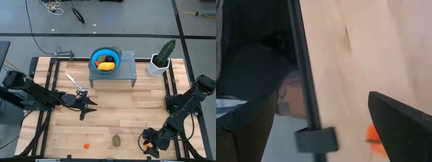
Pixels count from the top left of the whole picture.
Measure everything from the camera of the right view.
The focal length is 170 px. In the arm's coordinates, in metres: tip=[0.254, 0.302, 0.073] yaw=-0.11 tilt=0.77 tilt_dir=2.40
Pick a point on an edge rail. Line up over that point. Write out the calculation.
Edge rail: at (303, 78)
Spot straight below the gripper: (370, 90)
Offset right in the image: about -0.087 m
Offset up in the image: about 0.014 m
Image right, in the arm's axes = (cos(yaw), sin(yaw)) = (cos(-0.11), sin(-0.11)) = (0.994, -0.110)
Image up, in the arm's axes = (-sin(yaw), cos(yaw)) = (0.110, 0.994)
Move = offset right * image right + offset up * image up = -0.087 * (0.994, -0.110) + 0.014 * (0.110, 0.994) = (-0.085, 0.023) m
New position = tip + move = (0.254, 0.302) + (-0.085, 0.023) = (0.169, 0.325) m
Length of the move = sqrt((-0.085)^2 + 0.023^2) = 0.088 m
Lined up already (within 0.02 m)? 0.088 >= 0.02, so no
